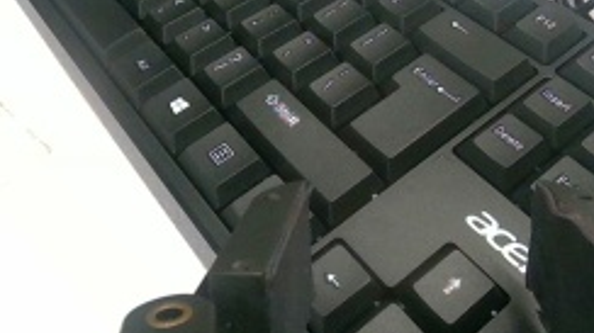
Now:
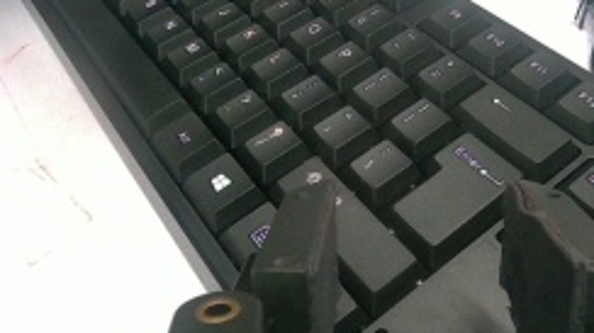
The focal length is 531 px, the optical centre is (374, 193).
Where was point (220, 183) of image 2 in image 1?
[178, 106]
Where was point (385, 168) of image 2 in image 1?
[344, 89]
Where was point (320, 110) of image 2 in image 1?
[279, 36]
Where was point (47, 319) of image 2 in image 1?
[5, 246]
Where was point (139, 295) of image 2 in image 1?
[100, 221]
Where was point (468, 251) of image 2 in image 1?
[425, 164]
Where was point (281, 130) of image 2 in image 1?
[240, 55]
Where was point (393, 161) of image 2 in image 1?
[351, 82]
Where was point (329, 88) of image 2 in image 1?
[290, 16]
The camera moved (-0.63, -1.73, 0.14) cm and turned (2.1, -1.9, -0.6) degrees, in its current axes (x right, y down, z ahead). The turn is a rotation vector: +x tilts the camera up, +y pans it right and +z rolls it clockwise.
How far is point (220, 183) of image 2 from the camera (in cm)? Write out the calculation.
In image 1: (178, 106)
Lens distortion: small
Without the rotation = (178, 106) rotated by (-2.1, 1.9, 0.6) degrees = (200, 125)
Parallax in y = 125 - 183 = -58 px
Pixels from centre = 125 - 193 = -68 px
Depth = (focal length * move down - pixels from centre * move ahead) / parallax = (531 * (-1.73) - (-68) * 0.14) / (-58) = (-918.63 - (-9.52)) / (-58) = -909.11 / (-58) = 15.7 cm
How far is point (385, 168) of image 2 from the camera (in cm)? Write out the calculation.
In image 1: (344, 89)
Lens distortion: small
Without the rotation = (344, 89) rotated by (-2.1, 1.9, 0.6) degrees = (363, 109)
Parallax in y = 109 - 168 = -59 px
Pixels from centre = 109 - 193 = -84 px
Depth = (focal length * move down - pixels from centre * move ahead) / parallax = (531 * (-1.73) - (-84) * 0.14) / (-59) = (-918.63 - (-11.76)) / (-59) = -906.87 / (-59) = 15.4 cm
